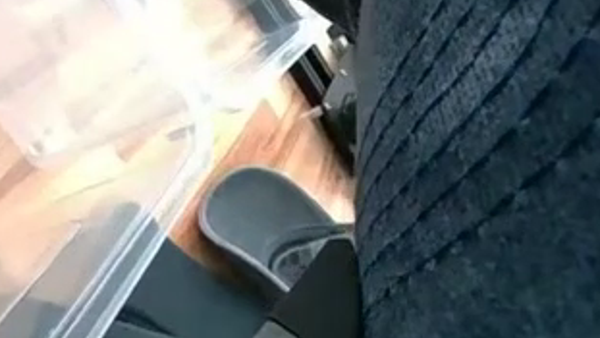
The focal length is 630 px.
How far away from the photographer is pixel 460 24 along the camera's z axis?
0.238ft

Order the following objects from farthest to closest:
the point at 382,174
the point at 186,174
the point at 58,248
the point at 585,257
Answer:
the point at 58,248, the point at 186,174, the point at 382,174, the point at 585,257

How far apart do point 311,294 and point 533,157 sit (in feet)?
0.12

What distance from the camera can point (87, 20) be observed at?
0.30 meters

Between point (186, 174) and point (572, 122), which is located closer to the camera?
point (572, 122)

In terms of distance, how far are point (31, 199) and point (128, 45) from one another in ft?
0.47

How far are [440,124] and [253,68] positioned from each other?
329mm

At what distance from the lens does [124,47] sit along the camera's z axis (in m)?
0.29

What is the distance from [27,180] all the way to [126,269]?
19.0cm

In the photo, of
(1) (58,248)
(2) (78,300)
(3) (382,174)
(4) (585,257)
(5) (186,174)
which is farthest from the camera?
(1) (58,248)

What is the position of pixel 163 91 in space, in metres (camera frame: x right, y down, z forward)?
(-0.065, -0.037, 0.301)

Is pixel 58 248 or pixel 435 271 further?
pixel 58 248

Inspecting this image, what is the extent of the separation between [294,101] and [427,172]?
71.1 centimetres

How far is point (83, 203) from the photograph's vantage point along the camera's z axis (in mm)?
418

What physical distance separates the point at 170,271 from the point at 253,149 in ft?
0.72

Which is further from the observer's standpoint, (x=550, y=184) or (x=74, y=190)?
(x=74, y=190)

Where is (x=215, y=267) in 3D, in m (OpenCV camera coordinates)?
(-0.067, 0.078, 0.500)

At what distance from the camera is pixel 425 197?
2.89 inches

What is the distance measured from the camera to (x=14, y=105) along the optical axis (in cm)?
37.8

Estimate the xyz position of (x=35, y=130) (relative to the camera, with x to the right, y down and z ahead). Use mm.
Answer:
(-159, -23, 379)

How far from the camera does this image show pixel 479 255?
0.06 m

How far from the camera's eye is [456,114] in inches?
2.77

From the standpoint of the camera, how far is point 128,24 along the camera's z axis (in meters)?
0.28
